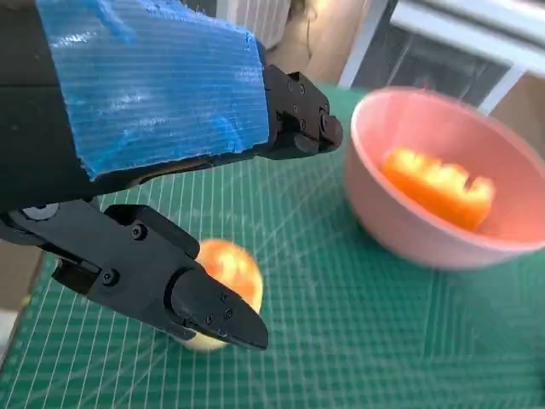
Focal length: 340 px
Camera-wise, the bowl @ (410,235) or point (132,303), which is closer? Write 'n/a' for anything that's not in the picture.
Point (132,303)
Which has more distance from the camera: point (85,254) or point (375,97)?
Point (375,97)
